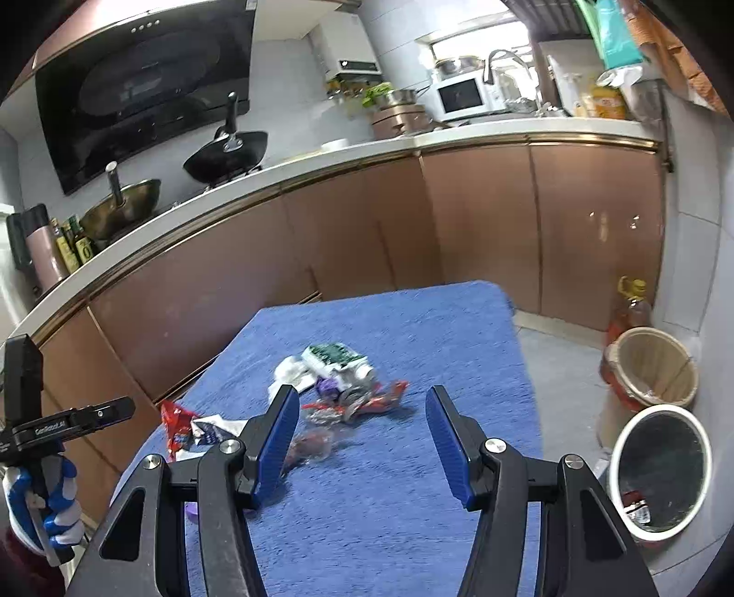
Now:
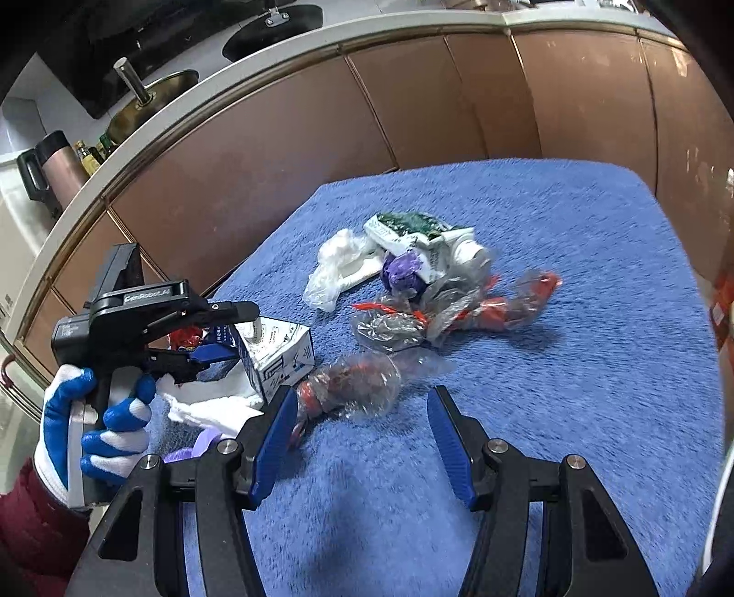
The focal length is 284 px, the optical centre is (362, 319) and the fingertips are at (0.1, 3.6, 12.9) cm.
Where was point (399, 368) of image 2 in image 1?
[331, 435]
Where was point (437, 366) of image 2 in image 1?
[350, 432]
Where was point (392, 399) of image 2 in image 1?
[329, 451]
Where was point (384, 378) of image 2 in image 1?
[325, 439]
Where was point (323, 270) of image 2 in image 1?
[277, 384]
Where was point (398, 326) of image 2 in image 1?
[328, 415]
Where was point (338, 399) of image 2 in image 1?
[301, 454]
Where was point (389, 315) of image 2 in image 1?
[322, 410]
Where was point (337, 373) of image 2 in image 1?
[299, 441]
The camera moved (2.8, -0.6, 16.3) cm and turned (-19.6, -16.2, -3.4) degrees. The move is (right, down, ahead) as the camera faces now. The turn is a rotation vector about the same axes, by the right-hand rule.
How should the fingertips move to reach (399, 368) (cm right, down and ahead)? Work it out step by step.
Match in image 1: (331, 435)
Lens distortion: too large to triangulate
Estimated depth ~ 14.0 cm
Right of the camera = (x - centre x) * depth / focal length = (399 - 362) * 14.0 / 284 = 1.8 cm
Down from the camera = (y - centre y) * depth / focal length = (368 - 319) * 14.0 / 284 = 2.4 cm
Offset = (right, down, depth) - fingertips = (1.8, 2.4, 14.0) - (0.1, 3.6, 12.9) = (1.7, -1.2, 1.1) cm
Between the fingers? maybe
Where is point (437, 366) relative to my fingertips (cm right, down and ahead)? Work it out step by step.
Match in image 1: (350, 432)
Lens distortion: too large to triangulate
Estimated depth ~ 15.6 cm
Right of the camera ~ 4.3 cm
Down from the camera ~ 2.7 cm
Offset = (right, down, depth) - fingertips = (4.3, 2.7, 15.6) - (0.1, 3.6, 12.9) = (4.2, -0.9, 2.7) cm
Between the fingers? no
